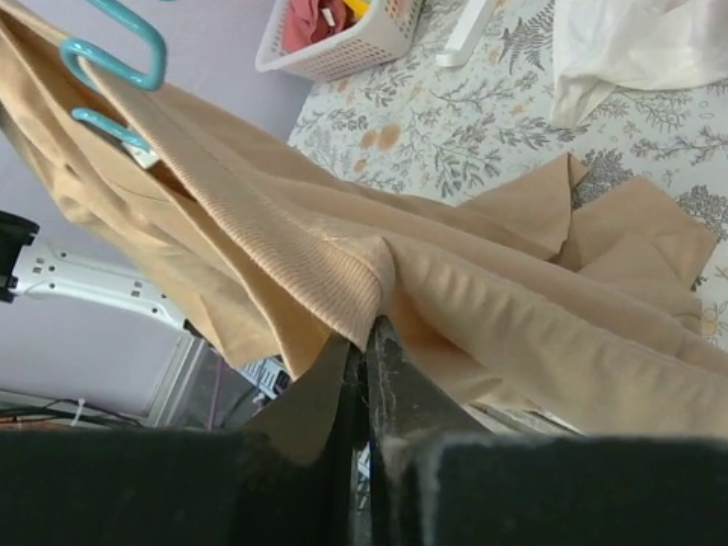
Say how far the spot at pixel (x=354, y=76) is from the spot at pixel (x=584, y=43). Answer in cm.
38.1 cm

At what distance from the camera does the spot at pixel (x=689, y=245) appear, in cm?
44.5 cm

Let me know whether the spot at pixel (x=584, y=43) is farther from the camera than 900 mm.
no

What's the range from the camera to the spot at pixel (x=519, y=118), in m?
0.614 m

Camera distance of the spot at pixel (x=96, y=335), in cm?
90.6 cm

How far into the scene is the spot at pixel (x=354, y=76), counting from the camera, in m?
0.870 m

